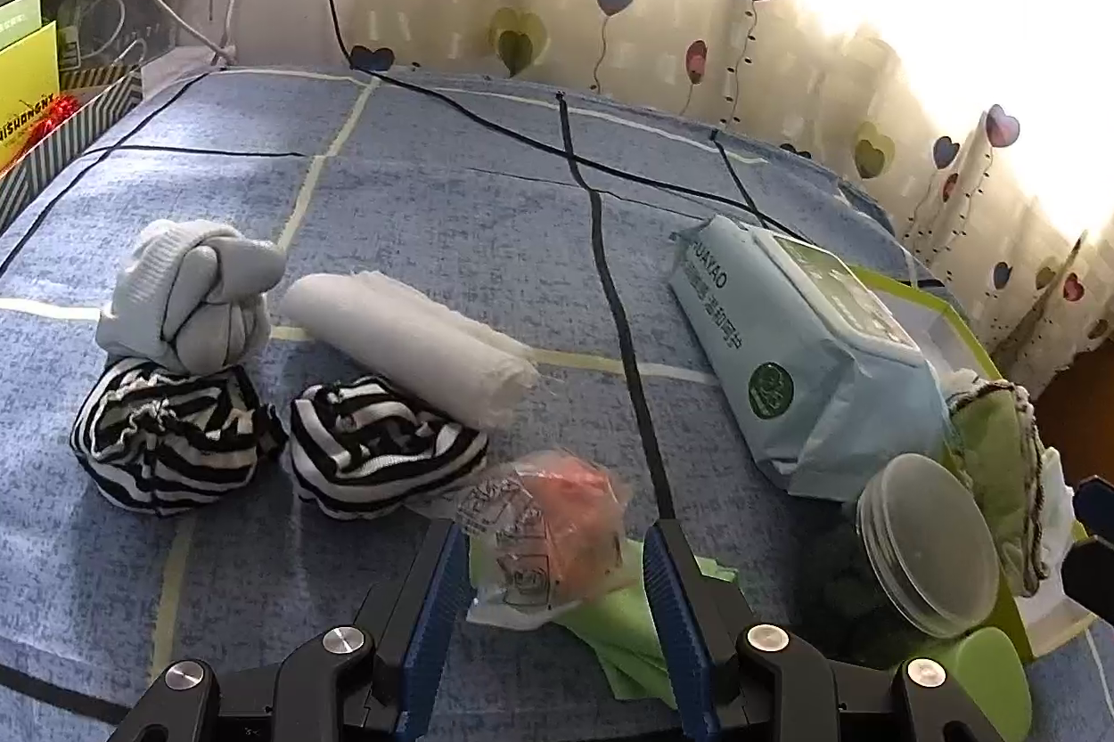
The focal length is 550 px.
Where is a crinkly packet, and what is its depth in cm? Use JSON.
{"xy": [553, 528], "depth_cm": 14.5}
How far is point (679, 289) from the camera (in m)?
0.29
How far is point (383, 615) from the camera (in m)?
0.09
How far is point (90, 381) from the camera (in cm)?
16.1
